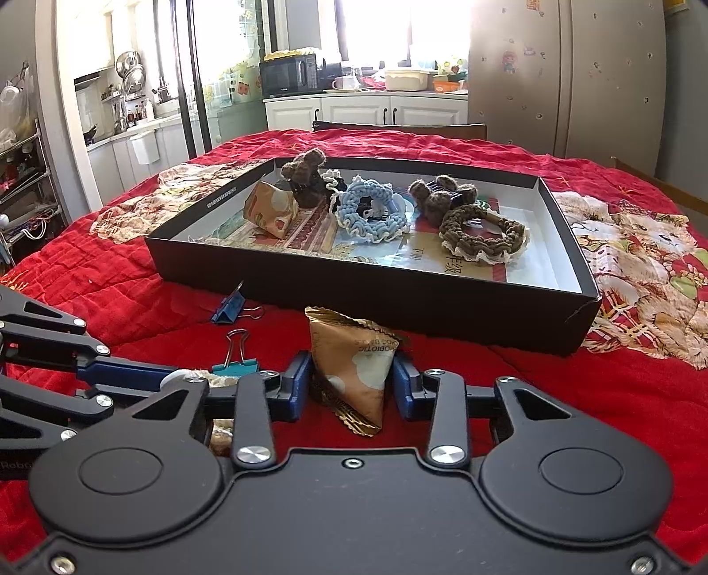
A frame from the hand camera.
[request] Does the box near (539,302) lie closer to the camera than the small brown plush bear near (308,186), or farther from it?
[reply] closer
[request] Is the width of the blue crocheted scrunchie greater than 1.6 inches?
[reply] yes
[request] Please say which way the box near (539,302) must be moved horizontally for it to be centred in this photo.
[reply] left
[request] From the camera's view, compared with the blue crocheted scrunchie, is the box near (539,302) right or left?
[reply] right
